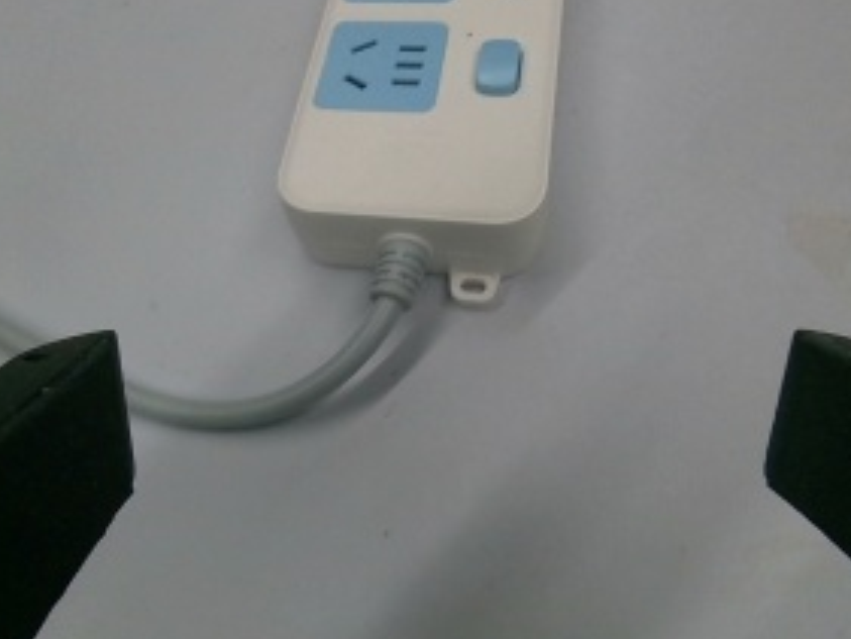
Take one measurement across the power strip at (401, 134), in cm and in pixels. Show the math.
True size: about 6.8 cm
Endpoints: (295, 127), (549, 146)
Size in pixels = sqrt((549 - 295)^2 + (146 - 127)^2) = 255 px
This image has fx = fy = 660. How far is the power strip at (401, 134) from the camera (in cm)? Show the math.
Distance = focal length * true size / size in pixels = 660 * 6.8 / 255 = 17.6 cm
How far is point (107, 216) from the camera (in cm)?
21.2
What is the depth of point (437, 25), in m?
0.189
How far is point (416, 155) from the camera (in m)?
0.172
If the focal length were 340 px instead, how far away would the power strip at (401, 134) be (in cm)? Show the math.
Distance = focal length * true size / size in pixels = 340 * 6.8 / 255 = 9.1 cm
